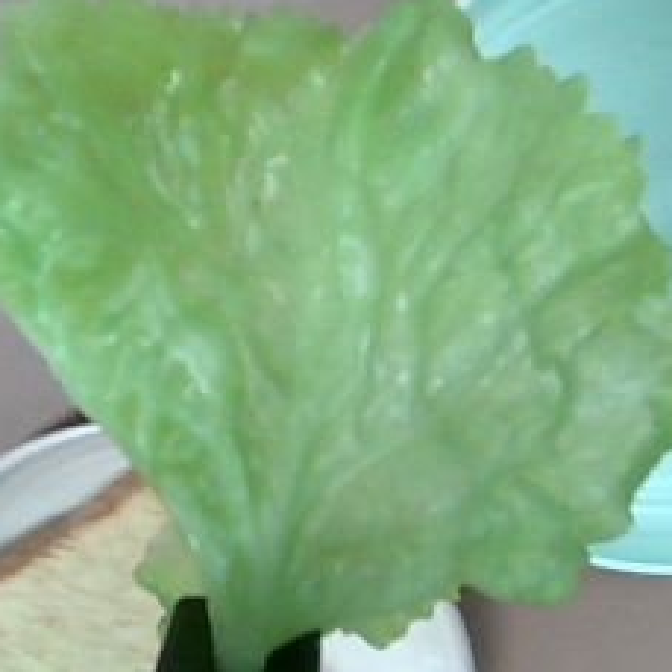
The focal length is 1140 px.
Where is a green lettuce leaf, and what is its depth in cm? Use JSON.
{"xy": [350, 280], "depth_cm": 14.3}
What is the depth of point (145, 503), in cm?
35.3
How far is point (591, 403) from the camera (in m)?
0.153
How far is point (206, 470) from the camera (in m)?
0.141
